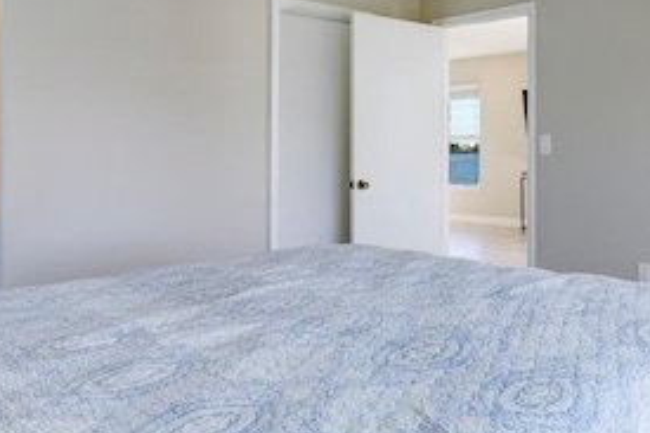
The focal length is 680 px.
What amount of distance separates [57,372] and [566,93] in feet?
11.0

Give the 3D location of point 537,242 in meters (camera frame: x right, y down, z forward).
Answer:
(1.34, 0.17, 4.09)

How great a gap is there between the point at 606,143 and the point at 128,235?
2.64 meters

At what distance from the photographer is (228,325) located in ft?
5.04

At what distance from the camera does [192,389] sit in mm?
1131

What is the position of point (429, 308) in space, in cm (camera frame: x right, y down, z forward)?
(25, 21, 155)

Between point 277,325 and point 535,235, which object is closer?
point 277,325

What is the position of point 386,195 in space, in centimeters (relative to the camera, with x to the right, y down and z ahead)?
(43, -15, 452)

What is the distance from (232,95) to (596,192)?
2.19 meters

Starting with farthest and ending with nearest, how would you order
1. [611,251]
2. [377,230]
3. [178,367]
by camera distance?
[377,230]
[611,251]
[178,367]

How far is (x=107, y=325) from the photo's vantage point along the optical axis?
1.60m

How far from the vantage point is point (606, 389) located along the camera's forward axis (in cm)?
101

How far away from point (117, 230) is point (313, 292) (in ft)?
7.03

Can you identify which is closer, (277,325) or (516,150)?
(277,325)

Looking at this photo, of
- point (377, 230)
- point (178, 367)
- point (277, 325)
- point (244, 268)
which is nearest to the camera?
point (178, 367)

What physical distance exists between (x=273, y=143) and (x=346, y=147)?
716 mm

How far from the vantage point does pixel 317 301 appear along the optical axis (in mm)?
1707

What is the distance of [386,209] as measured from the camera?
178 inches

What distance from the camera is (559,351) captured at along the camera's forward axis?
116 cm

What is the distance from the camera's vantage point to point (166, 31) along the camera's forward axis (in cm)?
379

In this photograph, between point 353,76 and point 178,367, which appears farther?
point 353,76

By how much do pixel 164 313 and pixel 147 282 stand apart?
0.42 metres

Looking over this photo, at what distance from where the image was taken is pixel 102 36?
361cm
